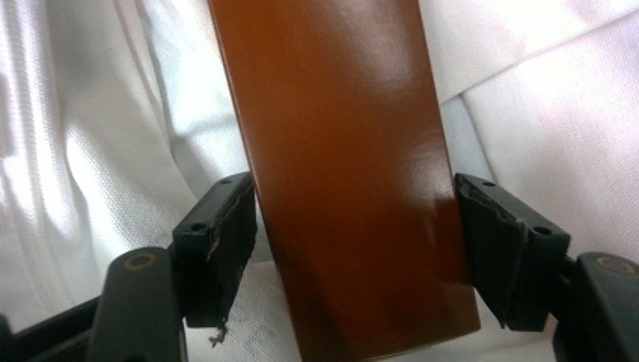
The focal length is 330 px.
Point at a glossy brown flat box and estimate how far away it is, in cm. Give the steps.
Pixel: (339, 151)
Edge pixels: (256, 187), (444, 143)
Size in the image = √((444 - 256)² + (187 - 143)²) = 193 px
Actual size ≈ 5.1 cm
Depth = focal length × actual size / size in the image = 330 × 5.1 / 193 = 8.7 cm
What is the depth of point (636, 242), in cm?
12.6
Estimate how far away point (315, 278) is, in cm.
8.8
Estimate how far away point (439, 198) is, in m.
0.086
